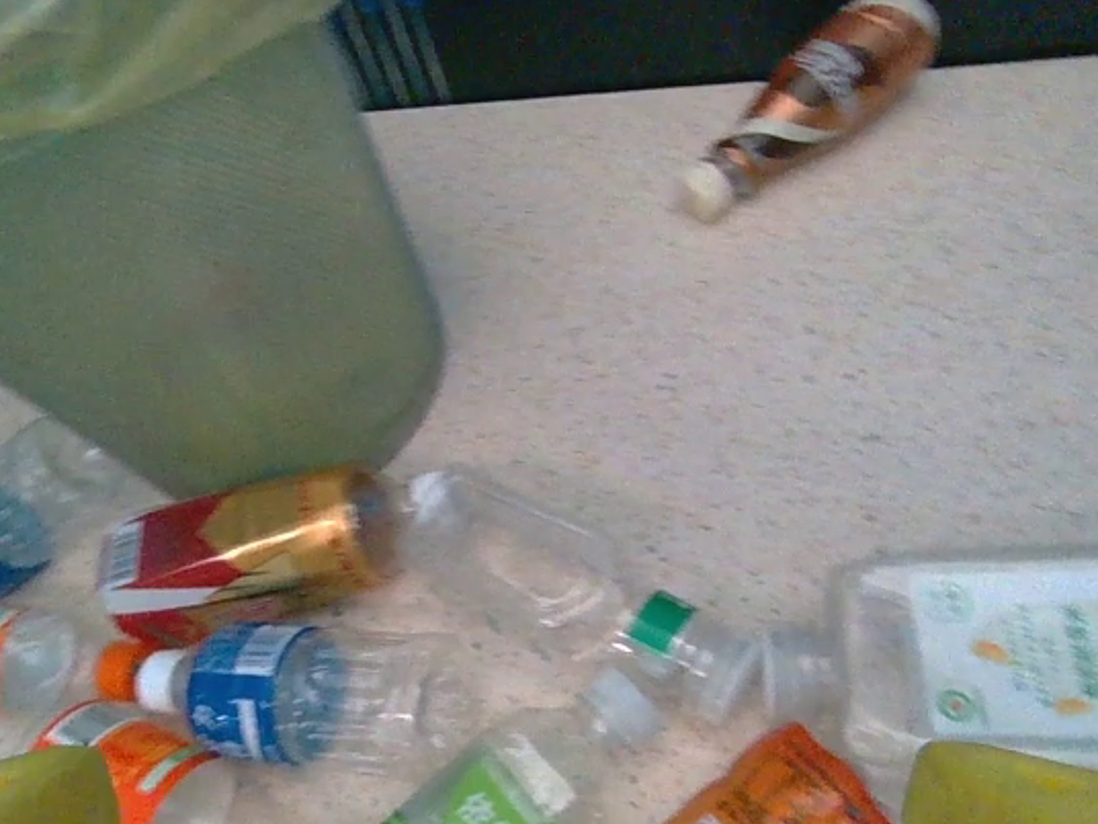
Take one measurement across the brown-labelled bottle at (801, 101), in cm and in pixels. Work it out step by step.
True size ≈ 5.7 cm
Edges: (774, 72), (840, 142)
Size in pixels = √((840 - 774)² + (142 - 72)²) = 96 px
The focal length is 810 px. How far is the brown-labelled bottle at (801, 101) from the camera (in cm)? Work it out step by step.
Depth = focal length · true size / size in pixels = 810 · 5.7 / 96 = 48.1 cm
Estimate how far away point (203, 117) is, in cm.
28.6
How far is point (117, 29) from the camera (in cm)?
24.1
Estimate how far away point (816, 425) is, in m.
0.402
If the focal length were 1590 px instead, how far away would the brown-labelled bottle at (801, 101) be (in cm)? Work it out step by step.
Depth = focal length · true size / size in pixels = 1590 · 5.7 / 96 = 94.4 cm
